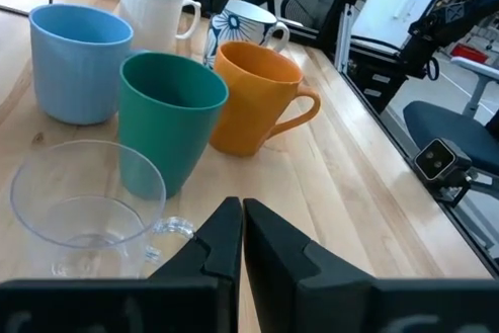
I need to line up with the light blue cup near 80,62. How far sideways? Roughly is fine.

Left: 5 inches

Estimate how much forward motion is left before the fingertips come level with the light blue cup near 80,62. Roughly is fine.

7 inches

